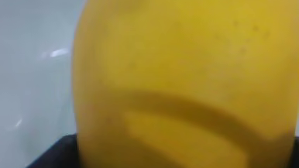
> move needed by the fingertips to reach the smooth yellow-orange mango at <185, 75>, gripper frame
I'd say 0.0 cm right, 4.1 cm up and 2.7 cm back.
